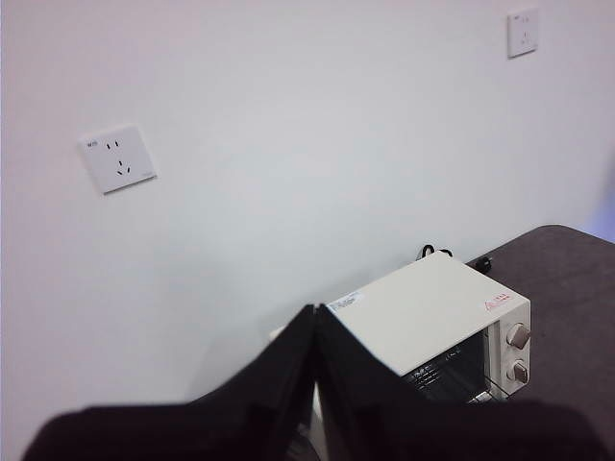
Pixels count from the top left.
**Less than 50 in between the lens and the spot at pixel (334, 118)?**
Yep.

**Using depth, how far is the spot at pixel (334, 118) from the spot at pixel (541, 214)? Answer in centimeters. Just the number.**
70.7

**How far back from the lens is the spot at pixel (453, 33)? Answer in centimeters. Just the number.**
88.0

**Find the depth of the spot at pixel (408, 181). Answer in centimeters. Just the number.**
96.5

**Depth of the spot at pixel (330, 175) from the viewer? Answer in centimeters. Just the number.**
87.2

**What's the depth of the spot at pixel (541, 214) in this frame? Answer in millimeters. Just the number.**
1199

